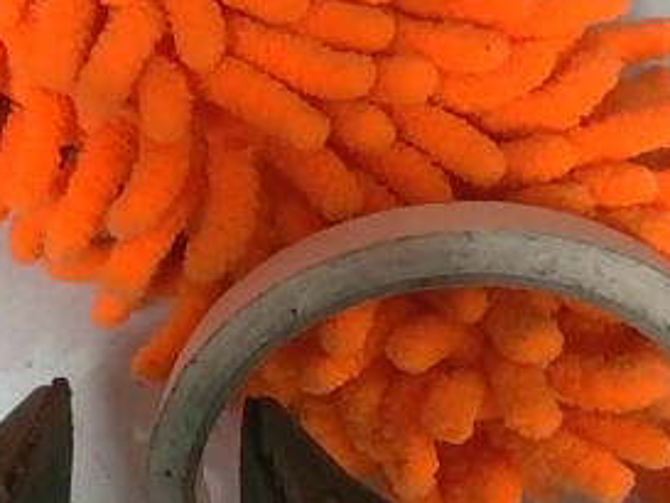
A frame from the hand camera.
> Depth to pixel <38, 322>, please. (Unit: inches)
6.5 inches.
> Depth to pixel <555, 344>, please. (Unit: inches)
5.3 inches.
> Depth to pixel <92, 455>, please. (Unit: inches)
6.5 inches.
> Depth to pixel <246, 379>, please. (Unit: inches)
5.7 inches.
